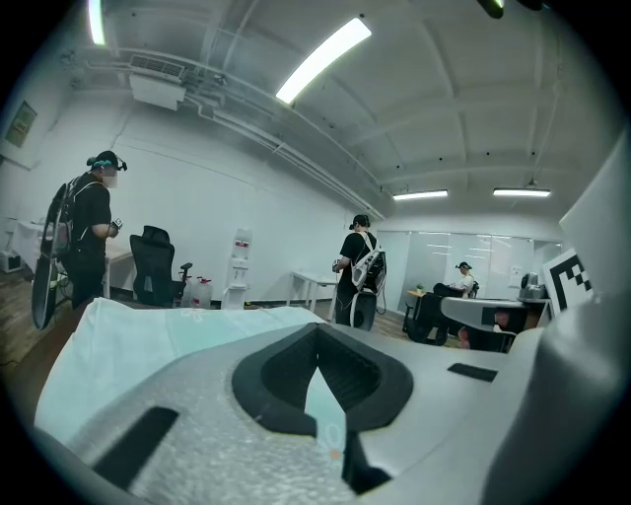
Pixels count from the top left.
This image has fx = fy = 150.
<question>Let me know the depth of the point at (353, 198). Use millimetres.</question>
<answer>3451mm.</answer>
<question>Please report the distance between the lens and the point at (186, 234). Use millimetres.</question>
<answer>Close to 1741mm.</answer>
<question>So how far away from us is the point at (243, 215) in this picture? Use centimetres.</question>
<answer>That's 226.4cm.</answer>
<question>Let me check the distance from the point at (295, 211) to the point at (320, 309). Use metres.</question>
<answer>Roughly 2.112m.</answer>
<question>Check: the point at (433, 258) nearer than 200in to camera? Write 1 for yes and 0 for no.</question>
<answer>1</answer>
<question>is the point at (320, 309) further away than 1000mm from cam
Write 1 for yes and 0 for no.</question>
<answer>1</answer>
